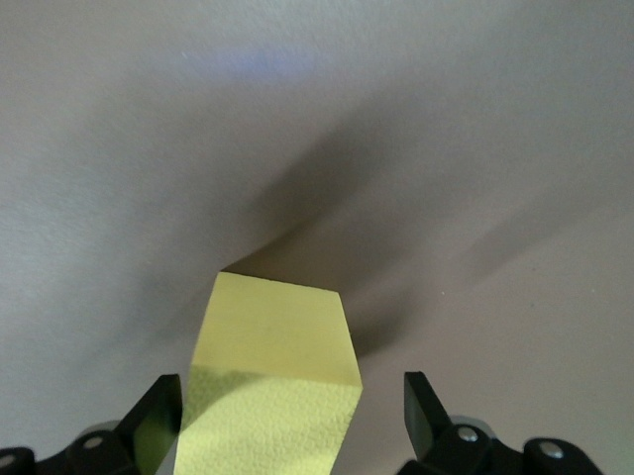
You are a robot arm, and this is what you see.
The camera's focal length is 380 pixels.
nearest pick (the point at 516,153, the yellow block seen at 272,392)	the yellow block seen at 272,392
estimated depth of the point at 293,250	17.6cm
the point at 400,162 vs the point at 217,427 farther	the point at 400,162
straight-line distance the point at 342,38 to the yellow block seen at 272,392	12.8cm
depth of the point at 342,38	14.0cm
the point at 419,108 distance to camera	15.2cm
distance between the point at 293,250 and the point at 217,427	7.8cm
the point at 177,215 distance from viewpoint	16.6cm
